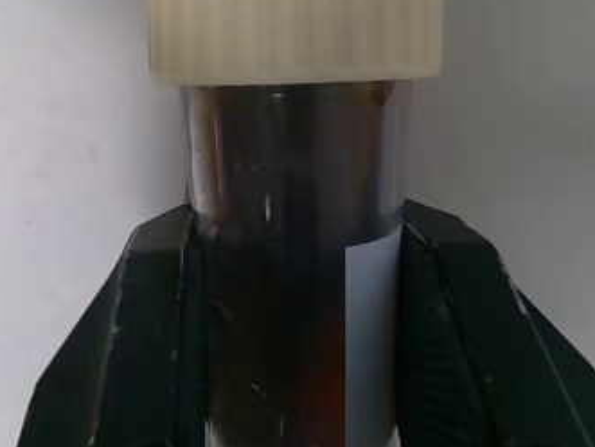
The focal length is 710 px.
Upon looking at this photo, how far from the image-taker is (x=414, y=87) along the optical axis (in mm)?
97

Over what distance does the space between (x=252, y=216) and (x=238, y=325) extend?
0.042 ft

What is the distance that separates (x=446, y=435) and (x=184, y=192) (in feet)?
0.171

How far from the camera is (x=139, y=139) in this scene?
102 millimetres

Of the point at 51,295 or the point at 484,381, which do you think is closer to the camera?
the point at 484,381

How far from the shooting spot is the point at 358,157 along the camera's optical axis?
0.075m

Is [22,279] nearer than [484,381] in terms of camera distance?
No

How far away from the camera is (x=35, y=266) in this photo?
107 millimetres

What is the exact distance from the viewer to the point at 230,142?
0.075 metres

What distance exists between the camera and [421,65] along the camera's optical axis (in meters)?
0.079

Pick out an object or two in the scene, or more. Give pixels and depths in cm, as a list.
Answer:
- cap (295, 22): 6.9 cm

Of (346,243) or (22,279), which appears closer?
(346,243)

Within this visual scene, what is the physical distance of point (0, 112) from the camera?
0.099m

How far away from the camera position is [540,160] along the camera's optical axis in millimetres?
101

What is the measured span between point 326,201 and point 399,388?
2.6 centimetres

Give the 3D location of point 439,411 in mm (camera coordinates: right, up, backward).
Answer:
(14, -19, -74)

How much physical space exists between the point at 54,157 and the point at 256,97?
4.4 centimetres

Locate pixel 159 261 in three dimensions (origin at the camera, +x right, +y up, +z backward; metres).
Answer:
(-0.015, -0.004, -0.074)
